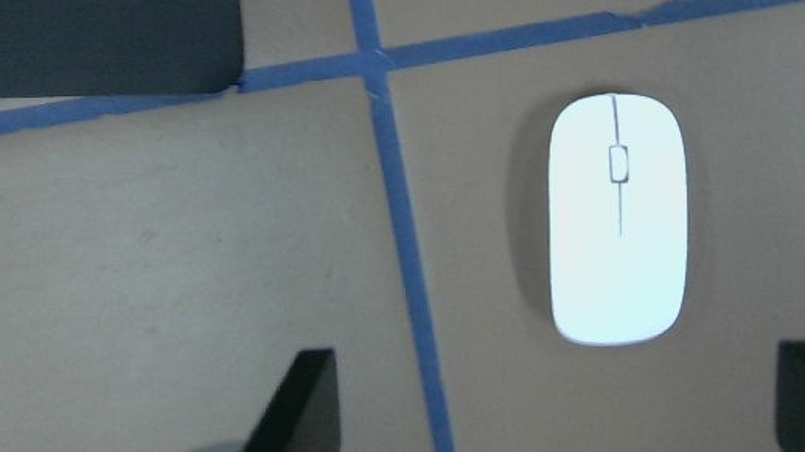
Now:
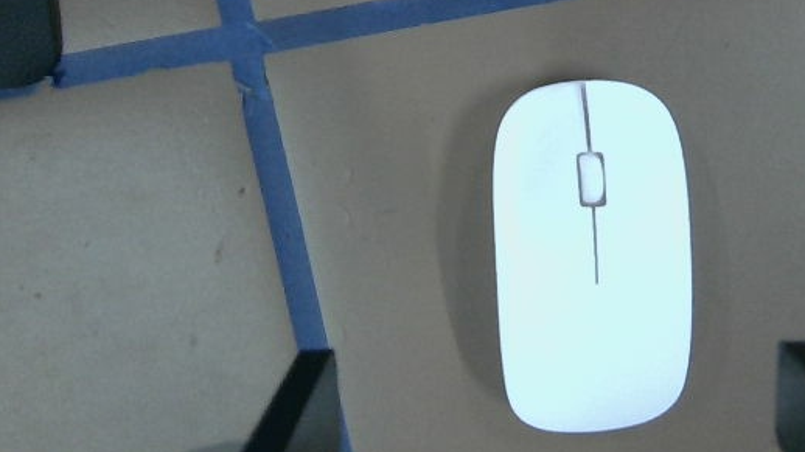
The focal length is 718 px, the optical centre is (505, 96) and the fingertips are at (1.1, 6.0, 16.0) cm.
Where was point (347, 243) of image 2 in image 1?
[441, 206]
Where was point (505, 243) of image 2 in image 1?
[557, 207]
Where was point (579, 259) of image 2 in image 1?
[609, 219]
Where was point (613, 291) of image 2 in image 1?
[631, 241]
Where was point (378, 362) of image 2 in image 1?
[460, 292]
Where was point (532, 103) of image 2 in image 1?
[577, 109]
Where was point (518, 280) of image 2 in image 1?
[566, 232]
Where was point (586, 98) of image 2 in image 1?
[616, 106]
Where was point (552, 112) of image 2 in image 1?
[591, 116]
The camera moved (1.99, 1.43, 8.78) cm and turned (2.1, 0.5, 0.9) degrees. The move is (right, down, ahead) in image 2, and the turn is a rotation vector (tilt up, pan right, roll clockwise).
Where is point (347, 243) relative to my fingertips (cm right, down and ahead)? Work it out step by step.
Same point in image 1: (441, 206)
Lens distortion: small
With the camera's turn undone = (441, 206) rotated by (-2.1, -0.5, -0.9) degrees = (436, 234)
Disparity in x = 436 − 347 = 89 px
Pixels from centre = 436 − 505 = -69 px
Depth = (focal length × move right − pixels from centre × move ahead) / disparity = (718 × 1.99 − (-69) × 8.78) / 89 = (1428.82 − (-605.82)) / 89 = 2034.64 / 89 = 22.9 cm
Right of the camera = (x − centre x) × depth / focal length = (347 − 505) × 22.9 / 718 = -5.0 cm
Down from the camera = (y − centre y) × depth / focal length = (243 − 96) × 22.9 / 718 = 4.7 cm
From the fingertips = (right, down, depth) − fingertips = (-5.0, 4.7, 22.9) − (1.1, 6.0, 16.0) = (-6.1, -1.3, 6.9) cm
Between the fingers? no
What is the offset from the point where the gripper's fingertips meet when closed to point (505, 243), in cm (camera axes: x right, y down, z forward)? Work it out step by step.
Same point in image 1: (557, 207)
Lens distortion: small
With the camera's turn undone = (557, 207) rotated by (-2.1, -0.5, -0.9) degrees = (553, 233)
Disparity in x = 553 − 505 = 48 px
Pixels from centre = 553 − 505 = 48 px
Depth = (focal length × move right − pixels from centre × move ahead) / disparity = (718 × 1.99 − 48 × 8.78) / 48 = (1428.82 − 421.44) / 48 = 1007.38 / 48 = 21.0 cm
Right of the camera = (x − centre x) × depth / focal length = (505 − 505) × 21.0 / 718 = 0.0 cm
Down from the camera = (y − centre y) × depth / focal length = (243 − 96) × 21.0 / 718 = 4.3 cm
From the fingertips = (right, down, depth) − fingertips = (0.0, 4.3, 21.0) − (1.1, 6.0, 16.0) = (-1.1, -1.7, 5.0) cm
Between the fingers? no
